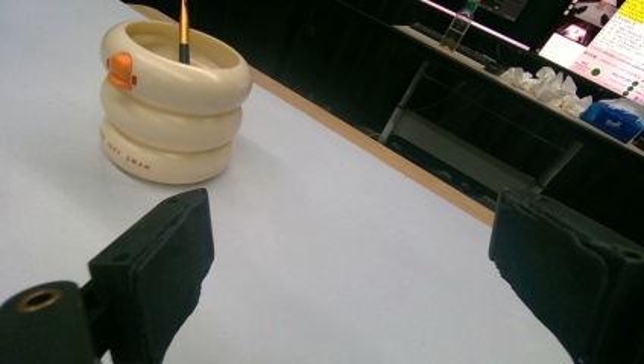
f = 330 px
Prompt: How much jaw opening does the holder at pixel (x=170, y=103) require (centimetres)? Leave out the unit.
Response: 10.0

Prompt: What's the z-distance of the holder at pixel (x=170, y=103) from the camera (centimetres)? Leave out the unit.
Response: 21.7

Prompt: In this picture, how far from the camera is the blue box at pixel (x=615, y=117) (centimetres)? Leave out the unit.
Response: 110.2

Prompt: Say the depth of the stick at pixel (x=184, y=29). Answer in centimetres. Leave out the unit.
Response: 24.7

